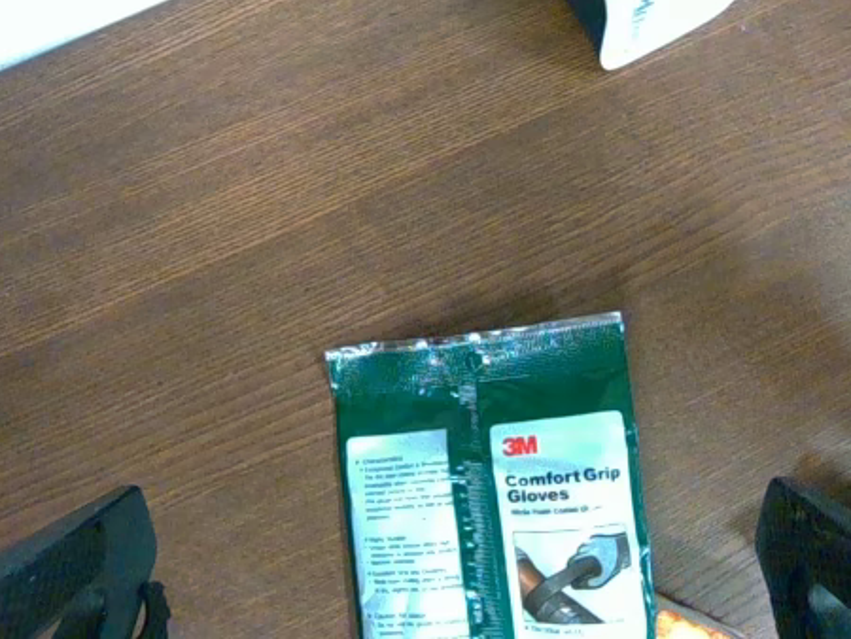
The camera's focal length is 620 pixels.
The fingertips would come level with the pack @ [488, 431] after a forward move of 15.0 centimeters.
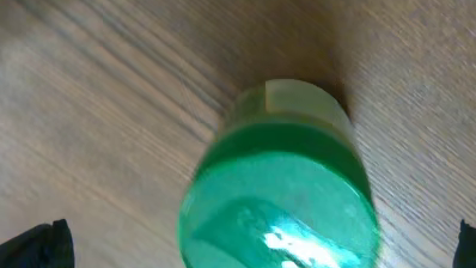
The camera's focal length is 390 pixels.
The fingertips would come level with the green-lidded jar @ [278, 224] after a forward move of 2.2 centimeters.
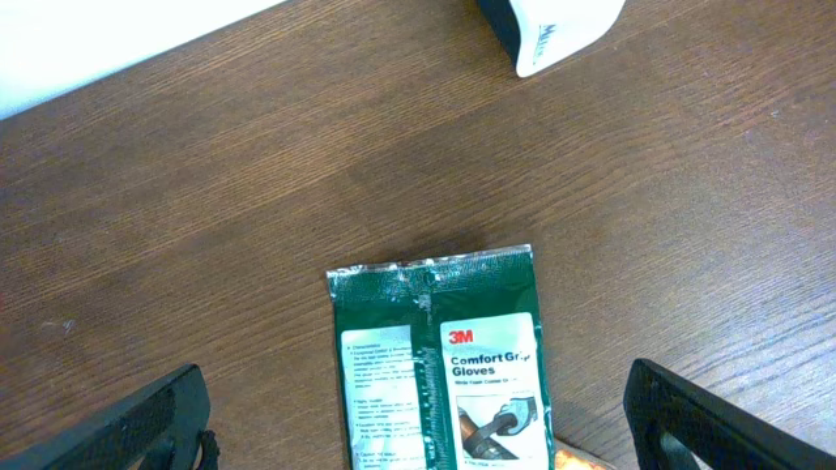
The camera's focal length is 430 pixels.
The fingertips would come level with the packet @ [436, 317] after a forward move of 16.0 centimeters.
